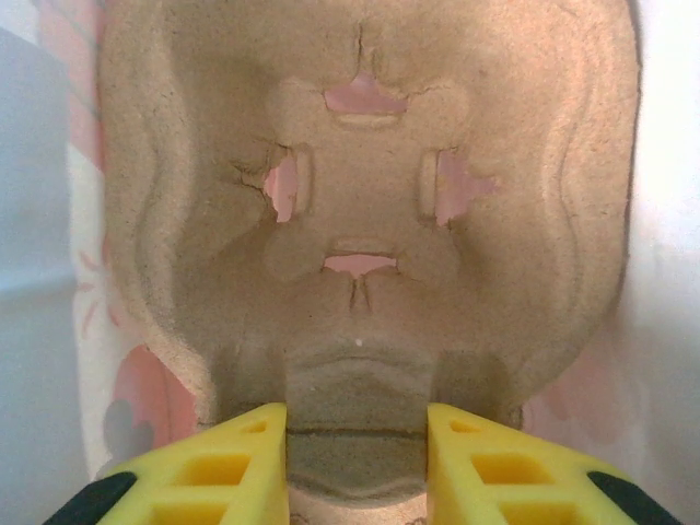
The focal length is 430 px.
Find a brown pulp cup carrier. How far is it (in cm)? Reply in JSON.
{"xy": [361, 219], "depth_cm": 11.8}
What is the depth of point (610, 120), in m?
0.085
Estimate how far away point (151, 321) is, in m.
0.089
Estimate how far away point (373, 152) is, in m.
0.115
